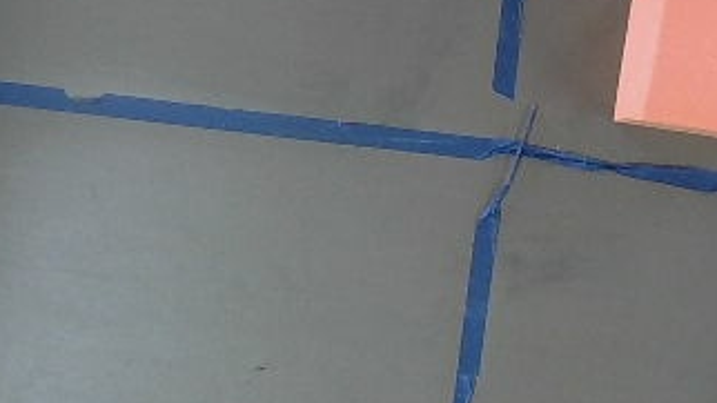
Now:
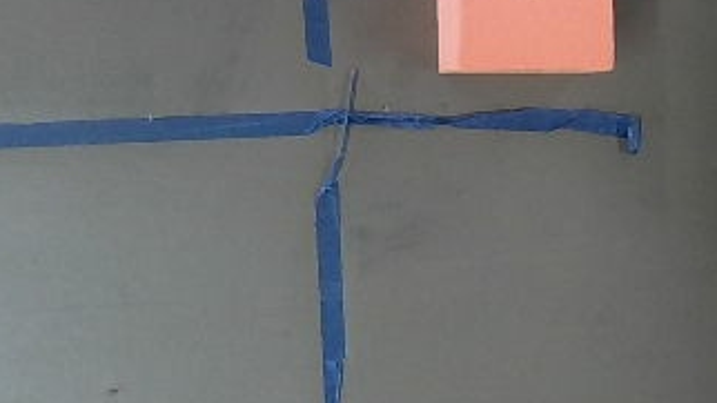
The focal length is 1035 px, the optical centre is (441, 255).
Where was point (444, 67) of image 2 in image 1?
[621, 116]
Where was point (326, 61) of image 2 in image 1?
[509, 94]
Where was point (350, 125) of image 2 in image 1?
[522, 157]
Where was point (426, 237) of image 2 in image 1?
[574, 273]
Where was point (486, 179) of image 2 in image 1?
[641, 228]
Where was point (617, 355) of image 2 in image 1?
out of view
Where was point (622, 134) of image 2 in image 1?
out of view
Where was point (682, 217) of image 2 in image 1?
out of view
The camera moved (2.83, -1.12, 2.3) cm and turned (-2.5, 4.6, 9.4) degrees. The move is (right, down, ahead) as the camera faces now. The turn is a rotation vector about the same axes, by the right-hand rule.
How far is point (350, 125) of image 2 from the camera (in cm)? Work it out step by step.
In image 1: (522, 157)
Lens distortion: small
Corrected for the turn = (522, 157) rotated by (2.5, -4.6, -9.4) degrees = (418, 107)
Parallax in x = 418 − 350 = 68 px
Pixels from centre = 418 − 441 = -23 px
Depth = (focal length × move right − pixels from centre × move ahead) / parallax = (1035 × 2.83 − (-23) × 2.3) / 68 = (2929.05 − (-52.9)) / 68 = 2981.95 / 68 = 43.9 cm
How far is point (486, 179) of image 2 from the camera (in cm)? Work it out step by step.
In image 1: (641, 228)
Lens distortion: small
Corrected for the turn = (641, 228) rotated by (2.5, -4.6, -9.4) degrees = (546, 158)
Parallax in x = 546 − 486 = 60 px
Pixels from centre = 546 − 441 = 105 px
Depth = (focal length × move right − pixels from centre × move ahead) / parallax = (1035 × 2.83 − 105 × 2.3) / 60 = (2929.05 − 241.5) / 60 = 2687.55 / 60 = 44.8 cm
